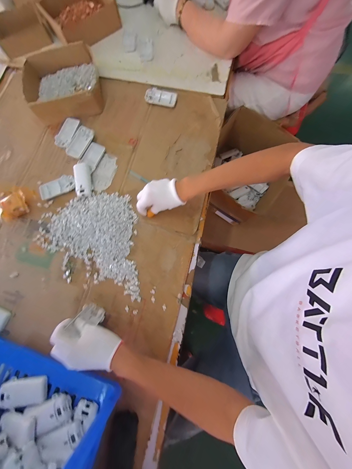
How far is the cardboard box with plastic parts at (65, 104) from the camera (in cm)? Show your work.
Opposite edges: (34, 53), (57, 127)
Actual size ≈ 23.4 cm
Size in pixels = √((57 − 34)² + (127 − 53)²) = 77 px
Focal length ≈ 180 px
Depth = focal length × actual size / size in pixels = 180 × 23.4 / 77 = 54.7 cm
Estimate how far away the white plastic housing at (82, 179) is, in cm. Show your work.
Opposite edges: (81, 162), (84, 196)
Actual size ≈ 9.2 cm
Size in pixels = √((84 − 81)² + (196 − 162)²) = 34 px
Depth = focal length × actual size / size in pixels = 180 × 9.2 / 34 = 48.7 cm
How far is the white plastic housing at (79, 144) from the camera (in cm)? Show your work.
Opposite edges: (89, 128), (71, 157)
Actual size ≈ 9.8 cm
Size in pixels = √((89 − 71)² + (157 − 128)²) = 34 px
Depth = focal length × actual size / size in pixels = 180 × 9.8 / 34 = 51.9 cm
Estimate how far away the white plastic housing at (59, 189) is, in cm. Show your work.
Opposite edges: (39, 194), (74, 180)
Actual size ≈ 10.4 cm
Size in pixels = √((74 − 39)² + (194 − 180)²) = 38 px
Depth = focal length × actual size / size in pixels = 180 × 10.4 / 38 = 49.3 cm
